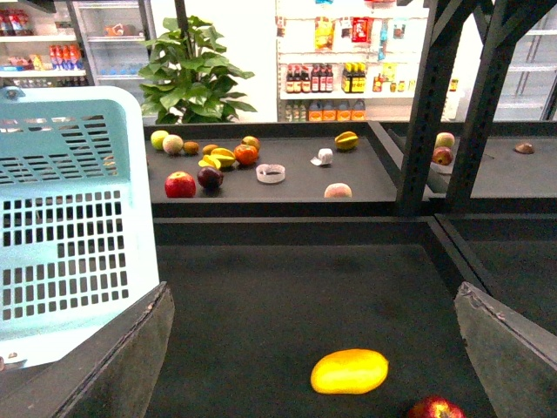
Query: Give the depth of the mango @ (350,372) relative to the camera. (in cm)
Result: The depth is 52.5 centimetres.
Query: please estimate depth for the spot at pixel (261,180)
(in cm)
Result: I'd estimate 117.2 centimetres.
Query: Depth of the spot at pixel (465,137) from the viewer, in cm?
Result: That's 80.1 centimetres.
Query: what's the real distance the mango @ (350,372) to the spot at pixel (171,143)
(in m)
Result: Roughly 1.196 metres.
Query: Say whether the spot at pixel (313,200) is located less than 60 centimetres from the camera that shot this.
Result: Nope.
